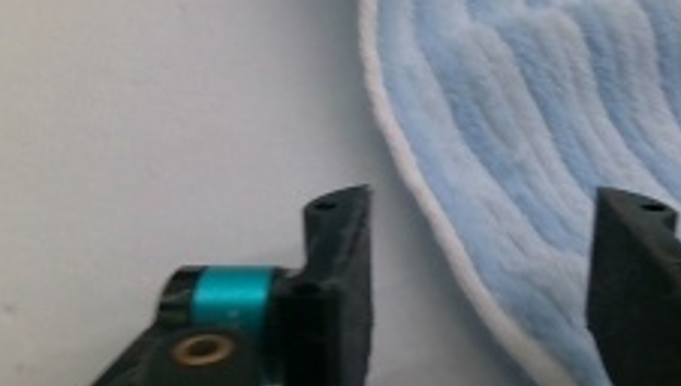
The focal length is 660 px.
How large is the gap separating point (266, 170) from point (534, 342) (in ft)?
0.215

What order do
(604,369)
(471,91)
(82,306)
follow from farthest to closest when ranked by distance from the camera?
(471,91), (82,306), (604,369)

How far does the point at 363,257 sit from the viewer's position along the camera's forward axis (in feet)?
0.285

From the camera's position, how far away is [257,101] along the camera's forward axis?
0.150 metres

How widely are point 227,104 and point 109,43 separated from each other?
0.103ft

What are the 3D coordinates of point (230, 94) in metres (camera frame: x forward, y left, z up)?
(0.150, 0.024, 0.022)

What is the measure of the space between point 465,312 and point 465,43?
6.3 cm

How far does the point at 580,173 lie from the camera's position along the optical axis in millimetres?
131

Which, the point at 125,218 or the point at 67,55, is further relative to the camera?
the point at 67,55

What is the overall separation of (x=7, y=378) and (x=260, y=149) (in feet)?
0.204

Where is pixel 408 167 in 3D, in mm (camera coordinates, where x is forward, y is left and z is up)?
(122, -13, 5)

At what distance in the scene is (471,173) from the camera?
4.92 inches

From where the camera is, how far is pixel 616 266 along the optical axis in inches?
3.46

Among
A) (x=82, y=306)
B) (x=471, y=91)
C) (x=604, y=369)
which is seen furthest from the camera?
(x=471, y=91)

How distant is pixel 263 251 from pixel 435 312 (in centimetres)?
3.5

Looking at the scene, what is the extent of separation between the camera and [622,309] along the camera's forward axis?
0.281ft

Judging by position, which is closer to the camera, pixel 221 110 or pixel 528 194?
pixel 528 194

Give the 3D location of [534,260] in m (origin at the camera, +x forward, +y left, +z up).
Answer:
(0.109, -0.034, -0.012)

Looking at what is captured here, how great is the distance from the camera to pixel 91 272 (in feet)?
0.397

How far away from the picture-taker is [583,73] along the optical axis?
14.8 cm

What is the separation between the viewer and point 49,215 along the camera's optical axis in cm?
12.7

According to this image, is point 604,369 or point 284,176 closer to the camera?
point 604,369
